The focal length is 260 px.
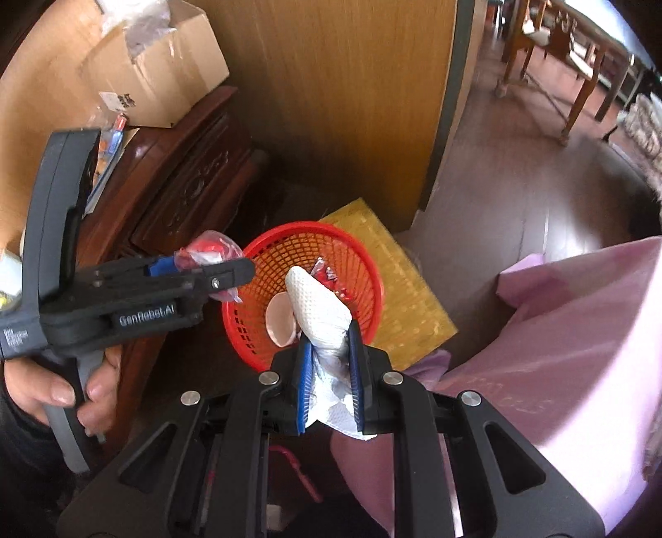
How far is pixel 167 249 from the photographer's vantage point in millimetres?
451

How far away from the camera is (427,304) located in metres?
0.47

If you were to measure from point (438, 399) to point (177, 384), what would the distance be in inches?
33.57

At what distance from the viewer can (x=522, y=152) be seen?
756 mm

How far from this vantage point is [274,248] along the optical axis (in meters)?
0.39

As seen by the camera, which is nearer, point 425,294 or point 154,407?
point 425,294

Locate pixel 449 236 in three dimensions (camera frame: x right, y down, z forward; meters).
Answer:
(0.344, -0.084, 0.687)

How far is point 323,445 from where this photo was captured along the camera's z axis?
54.0 centimetres

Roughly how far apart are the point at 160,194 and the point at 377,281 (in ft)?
1.36

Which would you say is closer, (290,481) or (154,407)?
(290,481)

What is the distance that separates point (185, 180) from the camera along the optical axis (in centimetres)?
42.7

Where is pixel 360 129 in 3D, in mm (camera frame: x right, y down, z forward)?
(58, -271, 455)

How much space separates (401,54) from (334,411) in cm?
41.5

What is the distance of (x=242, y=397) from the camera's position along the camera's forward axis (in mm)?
67

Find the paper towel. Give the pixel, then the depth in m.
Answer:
(319,308), 0.109 m

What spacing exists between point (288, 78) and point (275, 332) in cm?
48.2

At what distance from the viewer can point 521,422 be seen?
0.13m

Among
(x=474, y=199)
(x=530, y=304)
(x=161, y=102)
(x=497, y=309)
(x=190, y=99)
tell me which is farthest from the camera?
(x=474, y=199)
